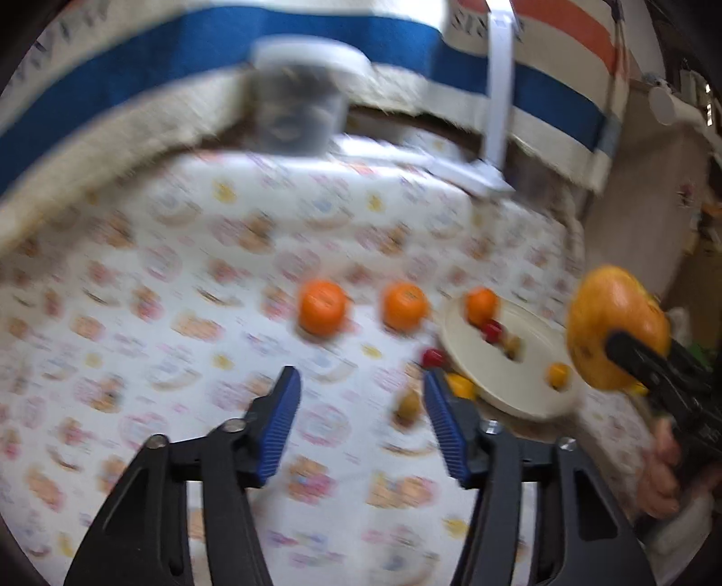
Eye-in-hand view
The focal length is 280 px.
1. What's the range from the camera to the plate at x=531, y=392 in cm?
23.7 centimetres
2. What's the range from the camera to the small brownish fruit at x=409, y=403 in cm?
19.1 centimetres
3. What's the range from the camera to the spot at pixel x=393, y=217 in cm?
25.7 centimetres
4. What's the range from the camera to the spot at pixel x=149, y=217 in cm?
17.5 centimetres
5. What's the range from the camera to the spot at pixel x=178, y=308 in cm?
22.1 centimetres
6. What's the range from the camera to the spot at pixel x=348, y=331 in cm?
27.0 centimetres
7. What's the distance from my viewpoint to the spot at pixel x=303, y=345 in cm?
24.2 centimetres
